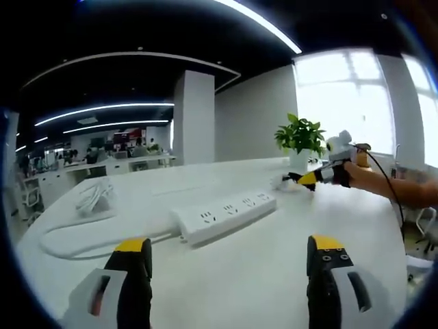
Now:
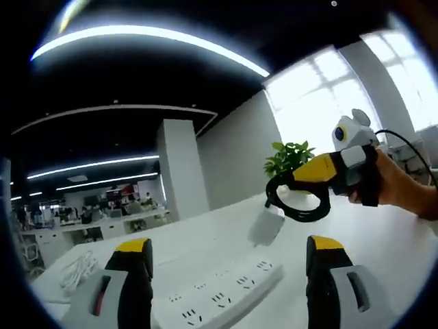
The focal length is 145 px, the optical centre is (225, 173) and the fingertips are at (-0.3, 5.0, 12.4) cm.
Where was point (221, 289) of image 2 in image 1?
[230, 203]
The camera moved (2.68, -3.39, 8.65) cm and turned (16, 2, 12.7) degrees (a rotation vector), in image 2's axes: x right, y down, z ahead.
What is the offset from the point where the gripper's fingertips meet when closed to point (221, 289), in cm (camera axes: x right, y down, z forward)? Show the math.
Same point in image 1: (230, 203)
Lens distortion: too large to triangulate
Estimated depth ≈ 14.8 cm
Right of the camera ≈ -0.6 cm
Down from the camera ≈ 15.5 cm
From the fingertips = (right, down, depth) - fingertips = (-0.6, 15.5, 14.8) - (-0.3, 5.0, 12.4) = (-0.3, 10.5, 2.4) cm
Between the fingers? no
